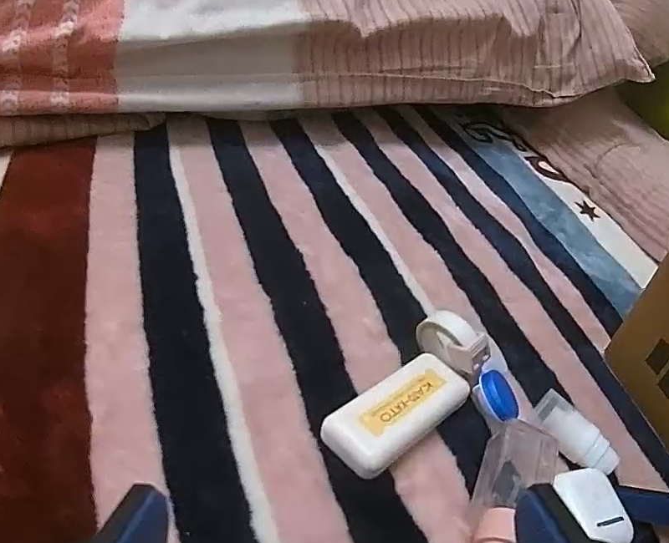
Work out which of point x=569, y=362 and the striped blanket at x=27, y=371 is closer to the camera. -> The striped blanket at x=27, y=371.
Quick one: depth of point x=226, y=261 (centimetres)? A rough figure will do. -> Approximately 32 cm.
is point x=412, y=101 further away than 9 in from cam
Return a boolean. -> True
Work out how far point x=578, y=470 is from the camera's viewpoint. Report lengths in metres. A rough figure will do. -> Approximately 0.24 m.
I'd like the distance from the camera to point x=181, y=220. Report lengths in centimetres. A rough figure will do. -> Approximately 34 cm.
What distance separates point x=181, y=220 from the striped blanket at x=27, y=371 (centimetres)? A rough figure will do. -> Approximately 16 cm.
